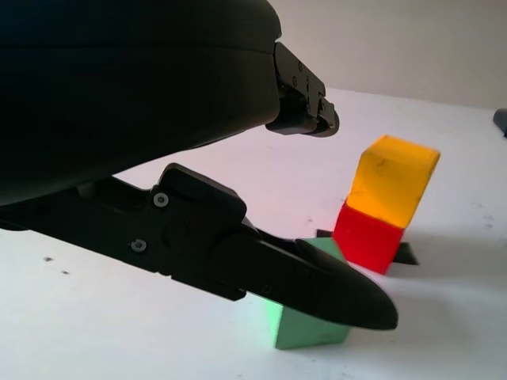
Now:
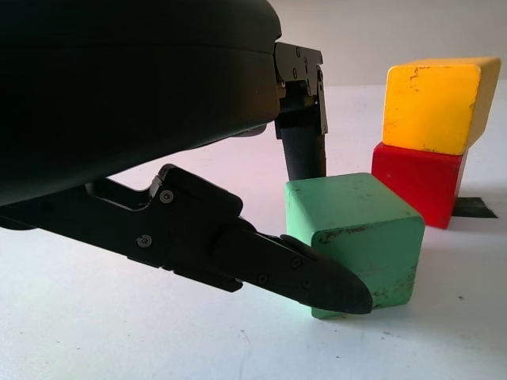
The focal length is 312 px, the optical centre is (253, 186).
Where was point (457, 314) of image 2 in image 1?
[388, 355]
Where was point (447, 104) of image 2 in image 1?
[401, 191]
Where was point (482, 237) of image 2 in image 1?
[408, 284]
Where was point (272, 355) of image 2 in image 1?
out of view
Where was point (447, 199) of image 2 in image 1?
[389, 256]
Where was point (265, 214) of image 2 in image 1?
hidden
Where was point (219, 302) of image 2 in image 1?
[213, 343]
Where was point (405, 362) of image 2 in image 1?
out of view
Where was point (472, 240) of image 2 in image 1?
[401, 286]
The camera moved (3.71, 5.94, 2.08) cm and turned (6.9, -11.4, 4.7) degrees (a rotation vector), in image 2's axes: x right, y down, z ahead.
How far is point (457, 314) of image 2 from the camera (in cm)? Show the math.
Same point in image 1: (388, 355)
Lens distortion: small
Corrected for the turn = (388, 355) rotated by (-6.9, 11.4, -4.7) degrees = (505, 417)
Disparity in y = 417 - 314 = 103 px
Pixels from centre = 417 - 186 = 231 px
Depth = (focal length * move down - pixels from centre * move ahead) / disparity = (312 * 5.94 - 231 * 2.08) / 103 = (1853.28 - 480.48) / 103 = 1372.8 / 103 = 13.3 cm
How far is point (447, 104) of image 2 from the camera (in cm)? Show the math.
Same point in image 1: (401, 191)
Lens distortion: small
Corrected for the turn = (401, 191) rotated by (-6.9, 11.4, -4.7) degrees = (489, 215)
Disparity in y = 215 - 104 = 111 px
Pixels from centre = 215 - 186 = 29 px
Depth = (focal length * move down - pixels from centre * move ahead) / disparity = (312 * 5.94 - 29 * 2.08) / 111 = (1853.28 - 60.32) / 111 = 1792.96 / 111 = 16.2 cm
